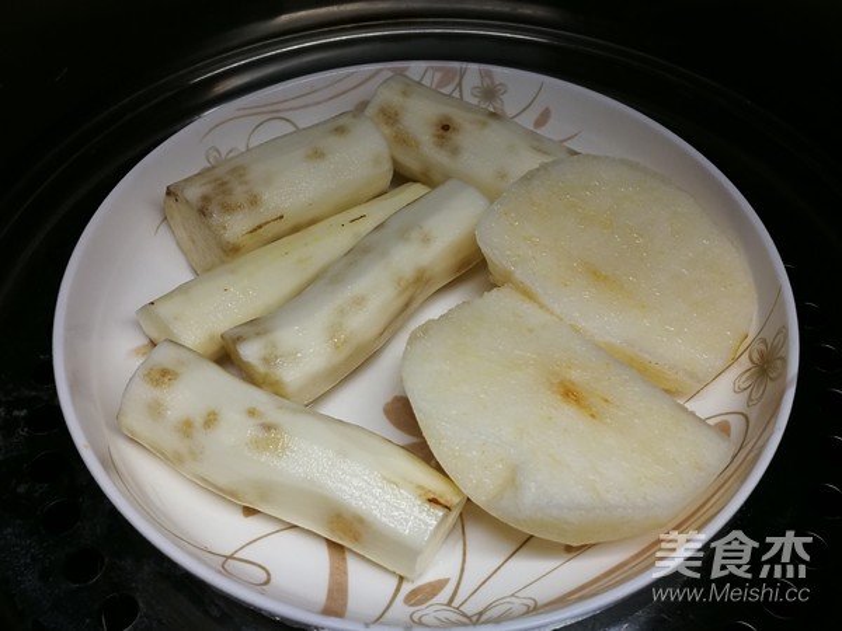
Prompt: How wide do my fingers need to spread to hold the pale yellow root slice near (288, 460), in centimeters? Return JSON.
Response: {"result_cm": 3.1}

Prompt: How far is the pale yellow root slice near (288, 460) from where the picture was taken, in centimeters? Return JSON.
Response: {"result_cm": 37.2}

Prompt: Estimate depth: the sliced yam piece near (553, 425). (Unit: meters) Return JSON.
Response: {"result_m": 0.376}

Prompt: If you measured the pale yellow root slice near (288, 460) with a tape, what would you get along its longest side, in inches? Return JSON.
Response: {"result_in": 3.9}

